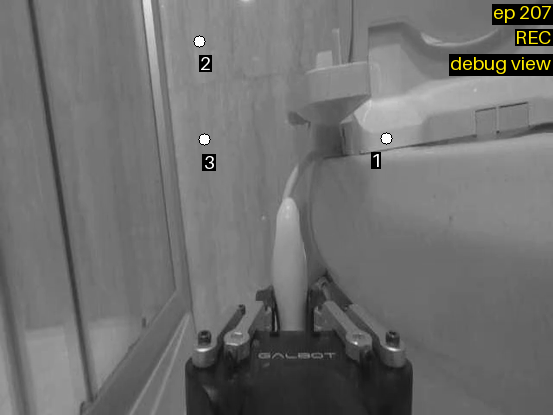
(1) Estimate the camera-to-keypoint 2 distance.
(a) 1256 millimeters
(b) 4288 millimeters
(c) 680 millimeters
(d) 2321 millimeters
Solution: c
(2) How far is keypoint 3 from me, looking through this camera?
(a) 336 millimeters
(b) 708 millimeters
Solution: b
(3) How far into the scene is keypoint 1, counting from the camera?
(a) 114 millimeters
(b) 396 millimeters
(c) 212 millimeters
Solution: b
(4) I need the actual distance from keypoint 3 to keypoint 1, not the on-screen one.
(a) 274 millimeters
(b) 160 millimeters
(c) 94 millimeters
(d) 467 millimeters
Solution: d
